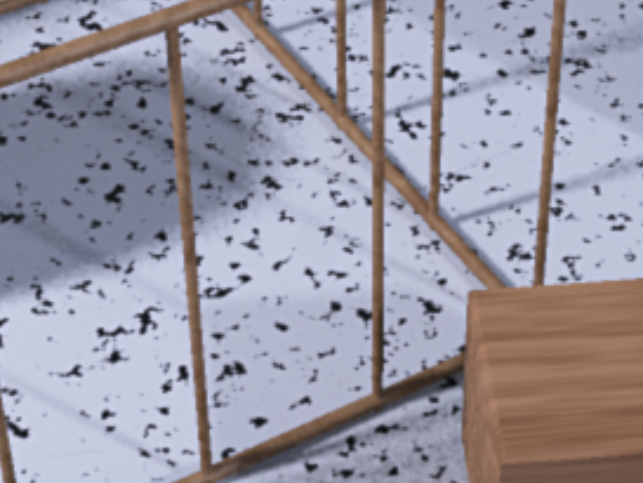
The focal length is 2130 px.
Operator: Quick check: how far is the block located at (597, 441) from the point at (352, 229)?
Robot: roughly 0.16 metres
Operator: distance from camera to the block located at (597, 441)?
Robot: roughly 0.49 metres
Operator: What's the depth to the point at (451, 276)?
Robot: roughly 0.61 metres
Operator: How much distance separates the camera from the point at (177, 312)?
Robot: roughly 0.60 metres
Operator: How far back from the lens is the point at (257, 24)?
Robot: roughly 0.68 metres
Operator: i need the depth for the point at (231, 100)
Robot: roughly 0.67 metres
